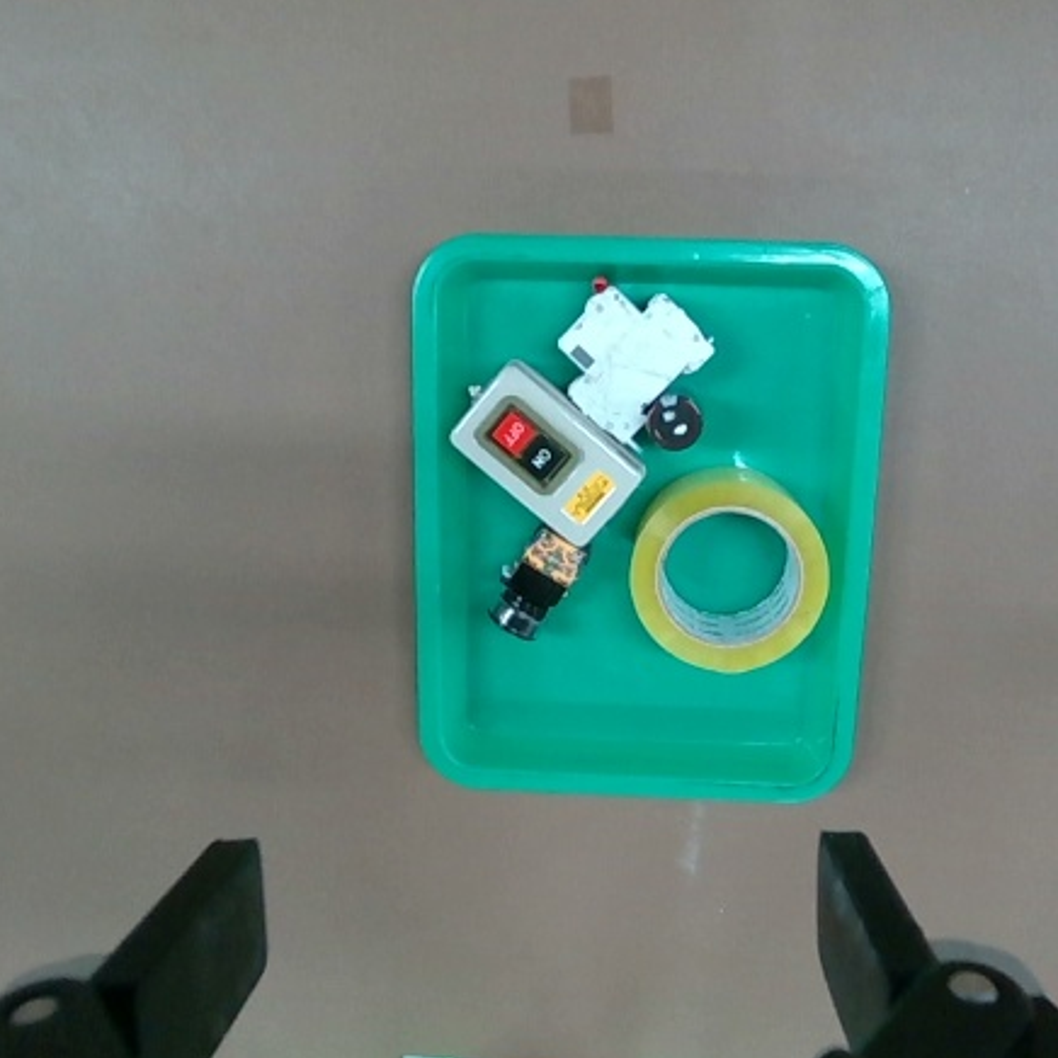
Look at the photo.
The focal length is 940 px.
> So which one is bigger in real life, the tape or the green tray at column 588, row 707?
the green tray
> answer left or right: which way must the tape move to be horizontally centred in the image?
left
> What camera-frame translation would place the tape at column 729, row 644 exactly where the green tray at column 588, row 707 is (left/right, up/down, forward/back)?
left 81 millimeters / down 49 millimeters / forward 60 millimeters
